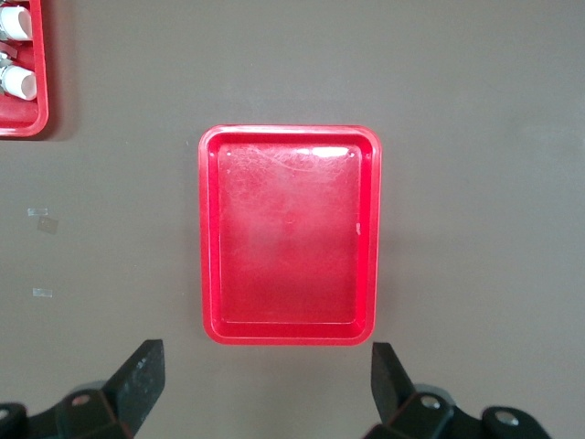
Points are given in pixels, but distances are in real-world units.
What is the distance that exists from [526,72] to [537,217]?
22.0 cm

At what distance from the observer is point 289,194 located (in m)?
0.546

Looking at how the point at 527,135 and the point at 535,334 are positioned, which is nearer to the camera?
the point at 527,135

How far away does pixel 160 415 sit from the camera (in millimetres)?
596

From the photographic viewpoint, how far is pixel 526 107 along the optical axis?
1.737 ft

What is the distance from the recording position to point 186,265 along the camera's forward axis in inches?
22.12

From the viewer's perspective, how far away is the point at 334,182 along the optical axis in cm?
54.3

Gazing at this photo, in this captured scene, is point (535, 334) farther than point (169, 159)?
Yes

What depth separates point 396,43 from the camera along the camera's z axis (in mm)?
518

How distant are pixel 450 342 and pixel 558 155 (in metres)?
0.337

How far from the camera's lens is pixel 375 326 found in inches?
22.62

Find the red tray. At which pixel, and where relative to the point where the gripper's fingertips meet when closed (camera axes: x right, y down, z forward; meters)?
(287, 233), offset (-0.001, -0.040, 0.390)

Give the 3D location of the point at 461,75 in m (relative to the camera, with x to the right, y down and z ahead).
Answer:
(0.248, -0.217, 0.523)

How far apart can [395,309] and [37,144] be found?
0.616m

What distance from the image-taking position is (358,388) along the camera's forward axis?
0.589m

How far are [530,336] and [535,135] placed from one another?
32.3 cm

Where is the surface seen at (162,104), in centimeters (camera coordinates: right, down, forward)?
(-20.0, -17.5, 53.0)
